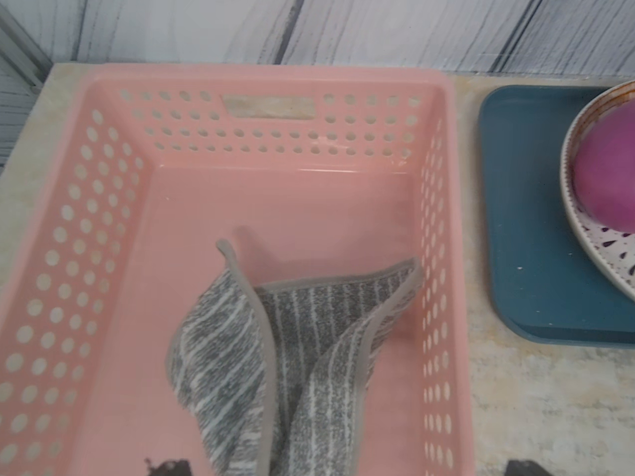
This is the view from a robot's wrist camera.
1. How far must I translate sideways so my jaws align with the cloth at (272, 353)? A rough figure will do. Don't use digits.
Four centimetres to the left
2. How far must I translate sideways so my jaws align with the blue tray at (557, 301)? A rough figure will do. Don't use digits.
Sixteen centimetres to the right
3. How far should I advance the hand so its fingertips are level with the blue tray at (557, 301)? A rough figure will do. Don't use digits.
Fifteen centimetres
